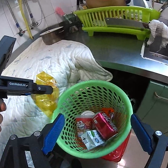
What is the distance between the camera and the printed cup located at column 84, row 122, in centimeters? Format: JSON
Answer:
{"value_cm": 36}
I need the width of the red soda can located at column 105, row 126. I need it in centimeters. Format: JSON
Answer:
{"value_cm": 7}
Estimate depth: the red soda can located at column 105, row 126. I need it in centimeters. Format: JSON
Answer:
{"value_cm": 32}
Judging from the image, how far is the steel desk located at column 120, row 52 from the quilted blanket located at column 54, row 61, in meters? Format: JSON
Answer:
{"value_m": 0.28}
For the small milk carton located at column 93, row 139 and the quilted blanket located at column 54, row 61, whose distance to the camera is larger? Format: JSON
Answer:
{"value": "quilted blanket"}
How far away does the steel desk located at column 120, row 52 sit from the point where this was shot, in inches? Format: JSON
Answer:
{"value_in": 14}
